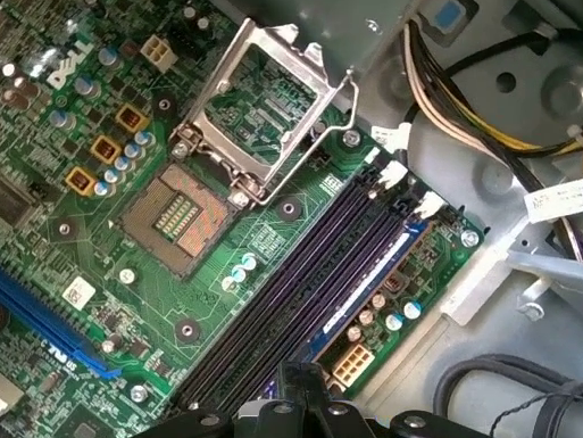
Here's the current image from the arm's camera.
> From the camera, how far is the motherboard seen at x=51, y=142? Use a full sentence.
The z-distance from the camera to the motherboard seen at x=51, y=142 is 206 mm.
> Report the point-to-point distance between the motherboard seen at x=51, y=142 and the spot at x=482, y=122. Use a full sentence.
Measured point to point, the motherboard seen at x=51, y=142 and the spot at x=482, y=122 are 201 mm apart.
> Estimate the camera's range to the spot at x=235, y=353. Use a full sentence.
The spot at x=235, y=353 has a depth from the camera of 204 mm.
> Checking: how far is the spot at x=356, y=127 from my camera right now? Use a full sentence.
From the lens, the spot at x=356, y=127 is about 211 mm away.
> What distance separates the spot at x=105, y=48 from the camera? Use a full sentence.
Looking through the camera, the spot at x=105, y=48 is about 198 mm away.
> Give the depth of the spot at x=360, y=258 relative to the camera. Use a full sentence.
In this image, the depth of the spot at x=360, y=258 is roughly 207 mm.
